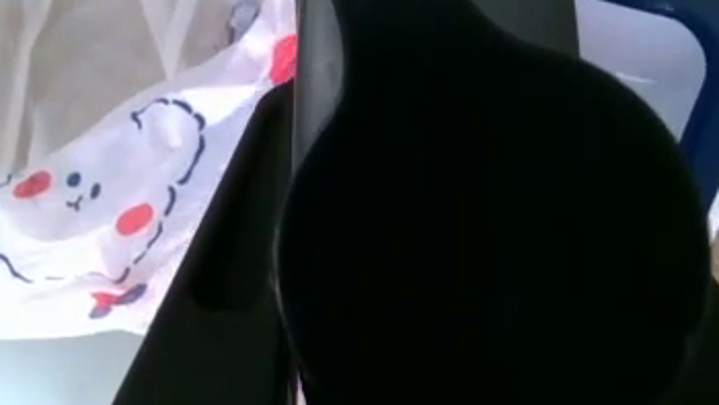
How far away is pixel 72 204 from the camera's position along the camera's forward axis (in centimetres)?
23.7

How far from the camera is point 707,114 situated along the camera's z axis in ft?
0.489

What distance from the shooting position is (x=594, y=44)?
0.157m

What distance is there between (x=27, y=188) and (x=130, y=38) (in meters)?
0.087

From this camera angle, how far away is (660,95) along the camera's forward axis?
153 mm

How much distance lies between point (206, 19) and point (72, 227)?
0.100m

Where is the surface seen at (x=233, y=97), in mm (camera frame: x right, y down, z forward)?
(-41, -35, 217)

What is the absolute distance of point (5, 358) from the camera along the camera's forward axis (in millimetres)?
1460

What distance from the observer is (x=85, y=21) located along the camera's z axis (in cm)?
30.3

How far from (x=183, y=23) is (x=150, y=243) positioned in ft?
0.323

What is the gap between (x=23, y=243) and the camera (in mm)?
240

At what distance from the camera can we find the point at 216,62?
22.1 centimetres

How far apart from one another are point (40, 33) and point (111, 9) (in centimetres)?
4.5

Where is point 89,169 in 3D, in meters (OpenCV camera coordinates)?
(-0.096, -0.012, 0.237)

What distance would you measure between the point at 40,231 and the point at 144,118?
0.056 meters

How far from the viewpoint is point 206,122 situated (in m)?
0.225

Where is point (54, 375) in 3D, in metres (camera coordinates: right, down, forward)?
(-0.624, 0.350, 1.397)
